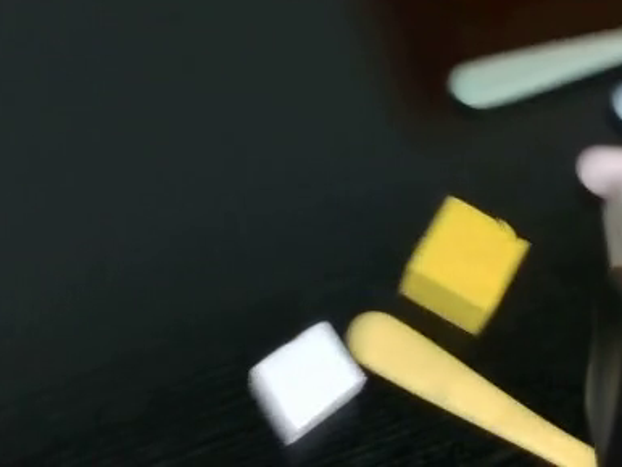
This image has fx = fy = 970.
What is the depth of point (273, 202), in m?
0.417
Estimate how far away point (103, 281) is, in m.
0.393
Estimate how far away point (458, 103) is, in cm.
45.2
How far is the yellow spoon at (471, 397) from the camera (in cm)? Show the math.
Real span ~ 1.8 cm
Edges: (460, 417), (483, 377)
Apparent span = sqrt((483 - 460)**2 + (417 - 377)**2) = 46 px
Distance = focal length * real span / apparent span = 970 * 1.8 / 46 = 38.0 cm
